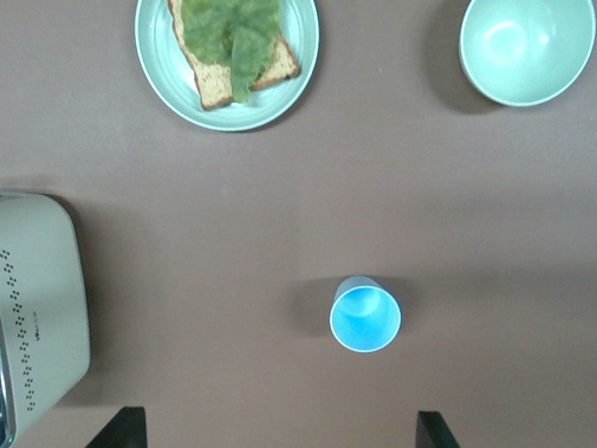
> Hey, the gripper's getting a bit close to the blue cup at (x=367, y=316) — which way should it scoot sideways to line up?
Right.
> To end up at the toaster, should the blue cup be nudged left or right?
Left.
